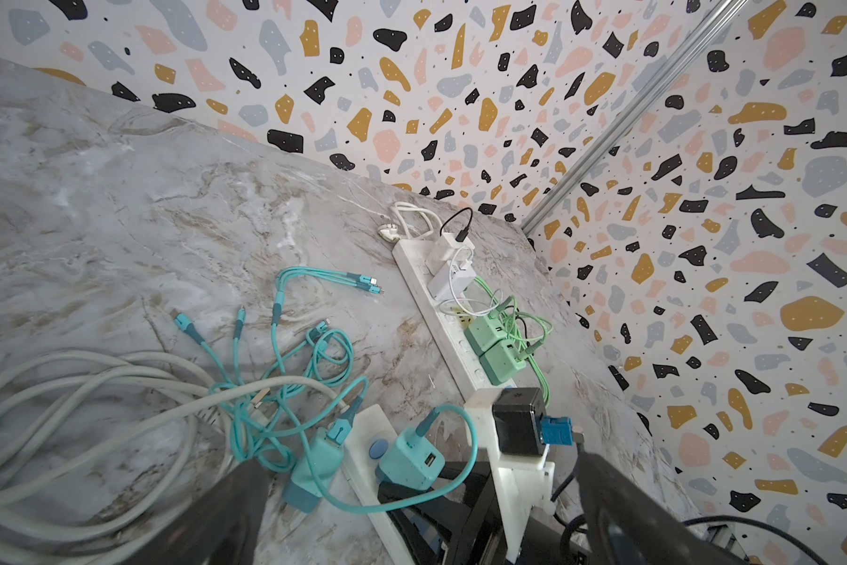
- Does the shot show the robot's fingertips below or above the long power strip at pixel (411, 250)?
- below
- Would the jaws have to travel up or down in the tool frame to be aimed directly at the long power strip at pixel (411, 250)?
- down
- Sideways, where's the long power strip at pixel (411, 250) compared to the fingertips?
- 1.8 centimetres to the left
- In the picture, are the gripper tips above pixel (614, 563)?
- yes
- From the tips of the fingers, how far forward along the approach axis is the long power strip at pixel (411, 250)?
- 40.4 centimetres
